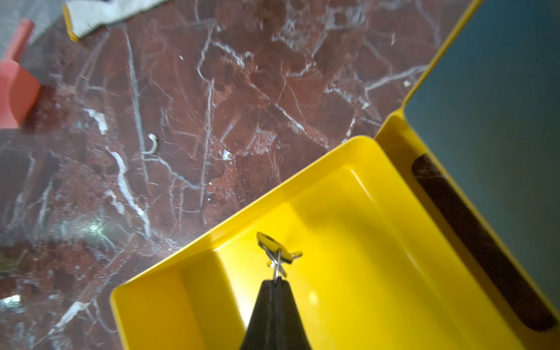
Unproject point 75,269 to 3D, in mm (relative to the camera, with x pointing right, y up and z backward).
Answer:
(-223, -98, -221)

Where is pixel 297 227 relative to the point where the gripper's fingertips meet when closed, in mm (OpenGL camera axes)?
(21, 7, -83)

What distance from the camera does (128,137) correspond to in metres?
0.242

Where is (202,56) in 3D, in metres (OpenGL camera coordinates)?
(-0.087, 0.138, -0.243)

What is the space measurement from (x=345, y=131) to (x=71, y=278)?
0.332 m

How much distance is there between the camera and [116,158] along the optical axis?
239mm

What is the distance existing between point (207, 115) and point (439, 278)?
24.8 cm

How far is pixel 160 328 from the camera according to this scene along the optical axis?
0.149 m

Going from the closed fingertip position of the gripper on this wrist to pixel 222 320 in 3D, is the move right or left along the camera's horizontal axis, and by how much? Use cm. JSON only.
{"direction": "left", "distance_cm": 4.6}

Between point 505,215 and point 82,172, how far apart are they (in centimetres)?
37.2

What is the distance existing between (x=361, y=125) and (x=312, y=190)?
0.076 meters

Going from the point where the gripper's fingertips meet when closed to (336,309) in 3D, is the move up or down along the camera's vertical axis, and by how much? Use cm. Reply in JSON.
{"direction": "down", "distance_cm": 5.0}

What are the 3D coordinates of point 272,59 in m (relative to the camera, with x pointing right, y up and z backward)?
(0.000, 0.123, -0.222)

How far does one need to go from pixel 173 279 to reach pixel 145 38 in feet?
0.955

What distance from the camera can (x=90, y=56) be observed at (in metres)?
0.284

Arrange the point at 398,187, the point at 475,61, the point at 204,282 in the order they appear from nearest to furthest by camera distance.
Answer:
the point at 475,61 → the point at 398,187 → the point at 204,282

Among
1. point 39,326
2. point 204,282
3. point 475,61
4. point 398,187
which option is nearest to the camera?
point 475,61

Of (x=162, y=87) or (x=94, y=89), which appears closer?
(x=162, y=87)

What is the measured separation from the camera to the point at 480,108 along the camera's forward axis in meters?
0.070

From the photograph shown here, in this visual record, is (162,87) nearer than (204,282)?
No

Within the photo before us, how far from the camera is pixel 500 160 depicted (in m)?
0.070

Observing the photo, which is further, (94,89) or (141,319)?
(94,89)

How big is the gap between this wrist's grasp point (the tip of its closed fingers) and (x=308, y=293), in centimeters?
8.7

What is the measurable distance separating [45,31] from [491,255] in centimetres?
62.2

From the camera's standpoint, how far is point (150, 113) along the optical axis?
24.2 centimetres

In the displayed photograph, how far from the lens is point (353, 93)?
196 mm

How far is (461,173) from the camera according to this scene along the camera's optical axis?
8.7cm
